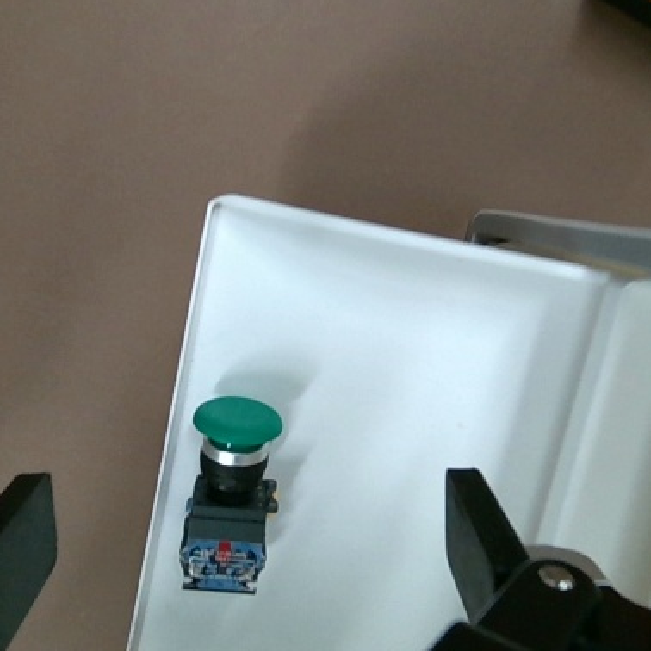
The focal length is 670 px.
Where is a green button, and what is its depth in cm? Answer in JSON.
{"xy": [238, 422], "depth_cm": 27.8}
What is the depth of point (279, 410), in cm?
30.2
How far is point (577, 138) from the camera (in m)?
0.380
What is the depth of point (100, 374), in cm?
38.7
